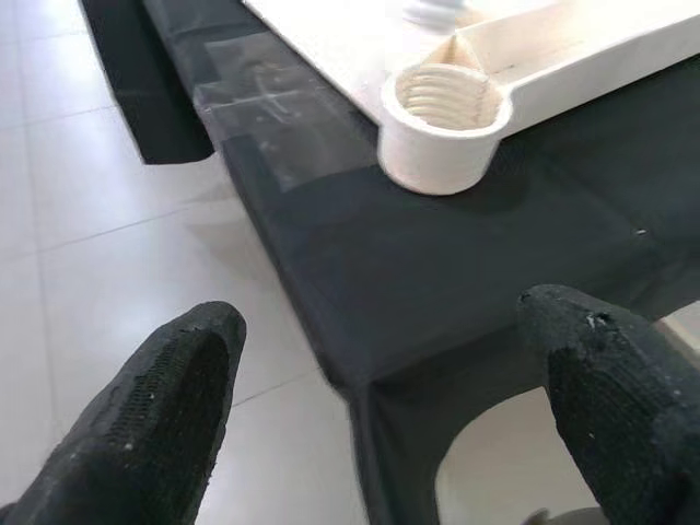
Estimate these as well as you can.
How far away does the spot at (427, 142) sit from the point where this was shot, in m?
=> roughly 0.211 m
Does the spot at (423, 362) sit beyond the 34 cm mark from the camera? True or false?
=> false
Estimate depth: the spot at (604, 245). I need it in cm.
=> roughly 20.9 cm
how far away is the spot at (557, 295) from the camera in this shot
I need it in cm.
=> roughly 9.0 cm
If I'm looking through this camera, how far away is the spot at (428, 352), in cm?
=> roughly 17.6 cm
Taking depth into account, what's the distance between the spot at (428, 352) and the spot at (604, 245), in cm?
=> roughly 10.4 cm
